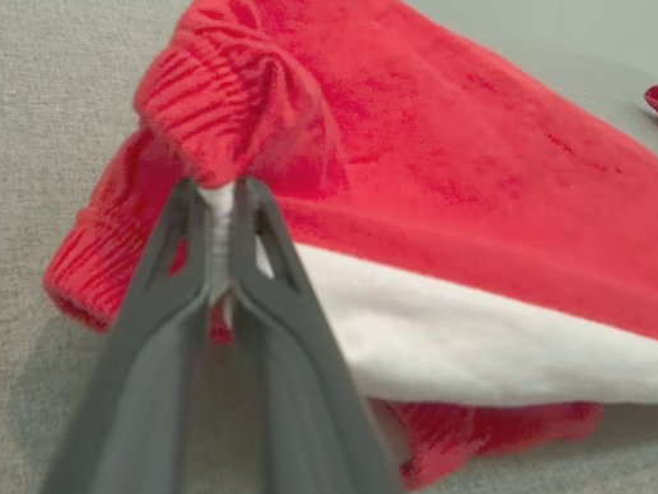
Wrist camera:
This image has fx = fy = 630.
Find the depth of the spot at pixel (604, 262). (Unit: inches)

8 inches or so.

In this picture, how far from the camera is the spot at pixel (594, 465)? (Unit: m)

0.21 metres from the camera.

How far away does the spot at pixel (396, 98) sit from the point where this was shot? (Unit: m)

It's roughly 0.16 metres from the lens.

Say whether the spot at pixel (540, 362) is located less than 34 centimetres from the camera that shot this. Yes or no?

yes

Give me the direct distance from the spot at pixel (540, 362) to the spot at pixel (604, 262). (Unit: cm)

The distance is about 7 centimetres.

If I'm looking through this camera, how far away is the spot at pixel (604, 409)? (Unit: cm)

The depth is 23 centimetres.

